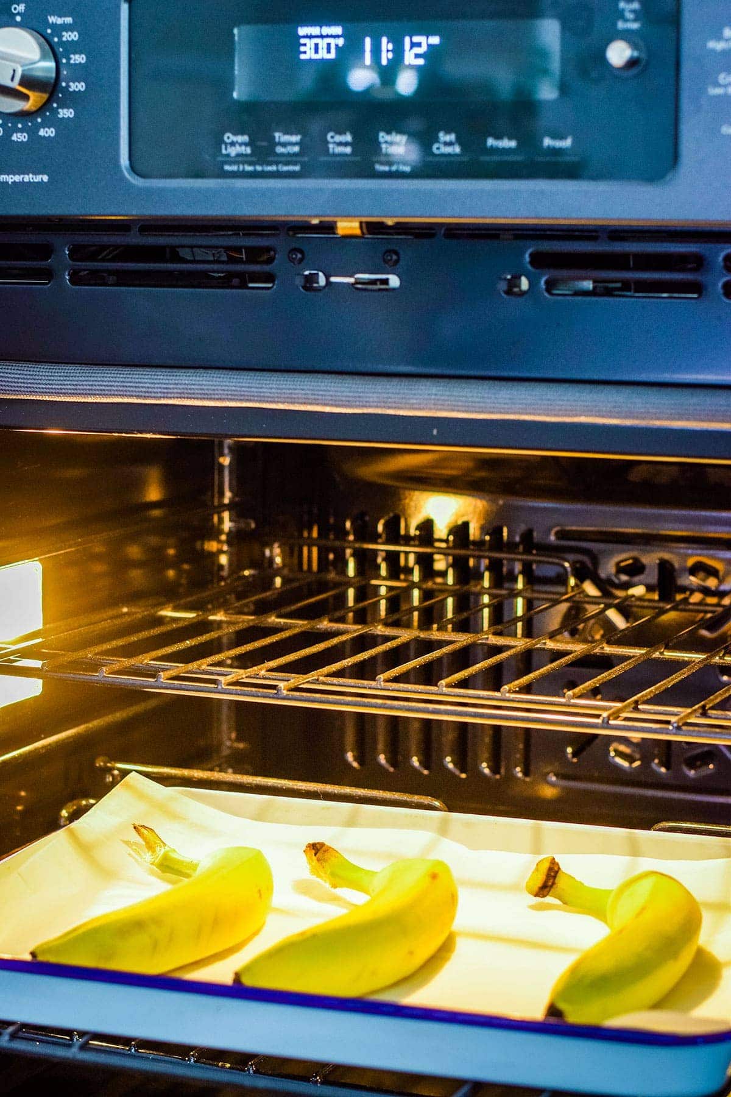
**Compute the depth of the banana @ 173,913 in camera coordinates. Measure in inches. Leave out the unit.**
39.2

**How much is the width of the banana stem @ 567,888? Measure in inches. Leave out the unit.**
0.7

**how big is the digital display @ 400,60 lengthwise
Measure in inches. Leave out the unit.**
6.6

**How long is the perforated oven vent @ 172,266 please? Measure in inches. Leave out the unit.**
4.4

